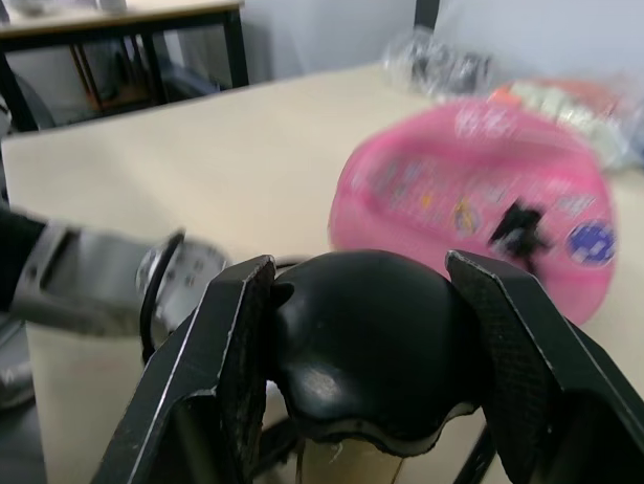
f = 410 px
**Question:** What's the range from the camera to the spot at pixel (489, 86) in centimeters? Round it. Just the number.
**Answer:** 62

**Question:** What is the depth value of the spot at pixel (378, 379) in centimeters? Round it. Just the number.
**Answer:** 7

**Question:** Estimate the distance from the camera to the spot at pixel (412, 434). In centimeters, please. Round it. Just the number.
**Answer:** 6

